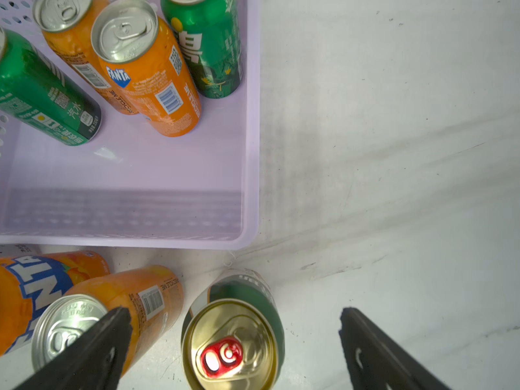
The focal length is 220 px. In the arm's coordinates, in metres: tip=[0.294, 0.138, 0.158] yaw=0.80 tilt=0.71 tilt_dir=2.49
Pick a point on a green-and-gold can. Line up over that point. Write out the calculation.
Green-and-gold can: at (232, 344)
Going straight down, the gripper lands at: (242, 302)
Offset right in the image ≈ -0.005 m
Offset up in the image ≈ -0.020 m
Image right, in the arm's axes = (cos(yaw), sin(yaw)) = (cos(0.80), sin(0.80)) = (0.697, 0.717)
Image up, in the arm's axes = (-sin(yaw), cos(yaw)) = (-0.717, 0.697)
Move = offset right * image right + offset up * image up = -0.005 * (0.697, 0.717) + (-0.020) * (-0.717, 0.697) = (0.011, -0.018) m
New position = tip + move = (0.294, 0.138) + (0.011, -0.018) = (0.305, 0.120) m
Distance to move = sqrt(0.011^2 + (-0.018)^2) = 0.021 m
Lined up before moving (within 0.02 m)? 0.021 >= 0.02, so no
